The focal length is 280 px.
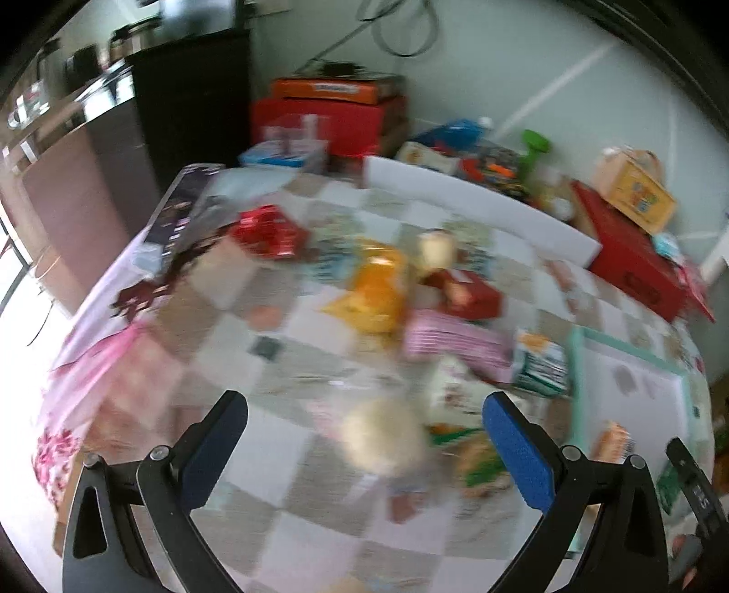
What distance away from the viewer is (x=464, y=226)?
1.150ft

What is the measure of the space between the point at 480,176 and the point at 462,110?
0.216m

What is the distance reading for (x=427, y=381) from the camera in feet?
0.737

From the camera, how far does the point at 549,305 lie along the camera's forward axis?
28.7 centimetres

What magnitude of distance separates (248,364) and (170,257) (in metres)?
0.169

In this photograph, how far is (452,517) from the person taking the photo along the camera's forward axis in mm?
161

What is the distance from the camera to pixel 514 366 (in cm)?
21.2

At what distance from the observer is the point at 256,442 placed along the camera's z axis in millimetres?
185

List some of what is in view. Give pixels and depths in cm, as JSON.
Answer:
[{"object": "checkered table", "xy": [283, 456], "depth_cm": 18.1}]

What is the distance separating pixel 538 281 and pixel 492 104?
473 millimetres

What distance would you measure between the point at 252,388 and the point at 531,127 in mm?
736

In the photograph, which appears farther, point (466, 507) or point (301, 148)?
point (301, 148)

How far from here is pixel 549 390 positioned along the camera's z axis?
20.6 centimetres

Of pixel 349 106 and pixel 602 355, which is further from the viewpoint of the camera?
pixel 349 106

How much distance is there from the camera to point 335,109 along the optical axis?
0.435 meters

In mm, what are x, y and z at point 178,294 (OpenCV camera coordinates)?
(-167, -17, 214)

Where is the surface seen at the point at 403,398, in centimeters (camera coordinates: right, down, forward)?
(3.1, 6.7, 21.5)
